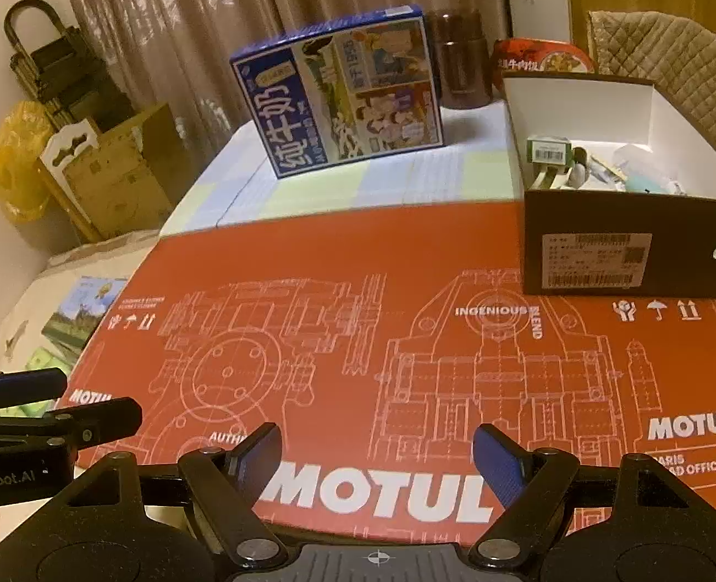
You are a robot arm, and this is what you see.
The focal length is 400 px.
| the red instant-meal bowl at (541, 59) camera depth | 616 mm |
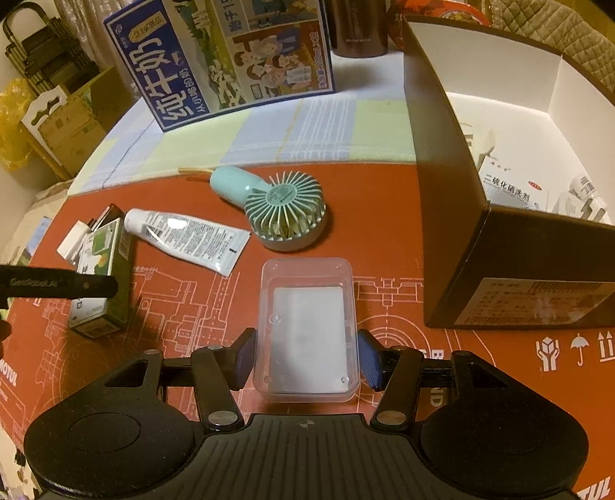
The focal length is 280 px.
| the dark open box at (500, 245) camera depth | 91 mm |
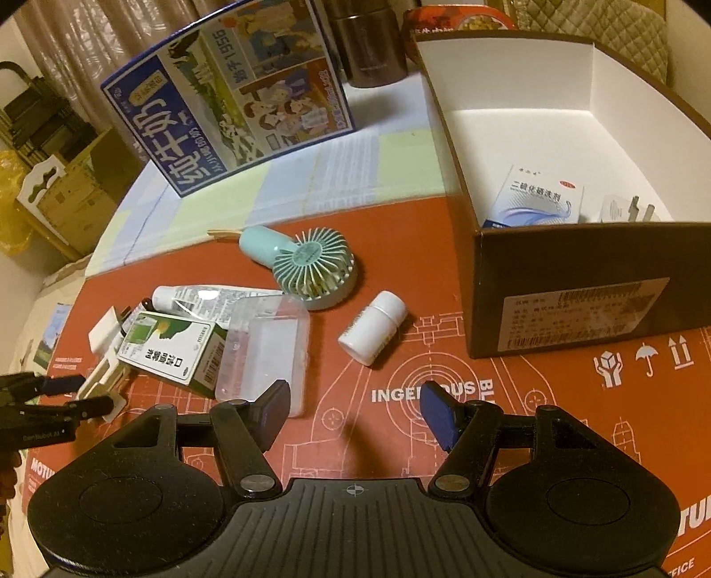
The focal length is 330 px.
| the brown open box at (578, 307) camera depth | 144 mm |
